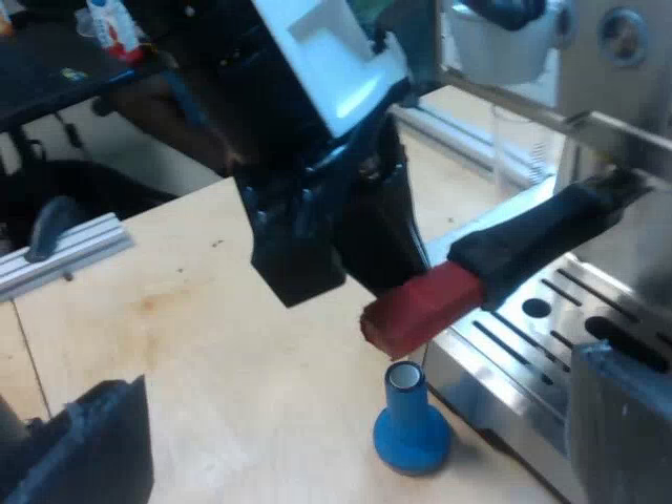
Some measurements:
Q1. How wide should I open the fingers to get around the blue tamper? Roughly is fine. Reply in plain English.
A1. 0.05 meters wide.

Q2. Depth reading at the blue tamper? Roughly is fine. Reply in plain English.
A2. That's 0.40 meters.

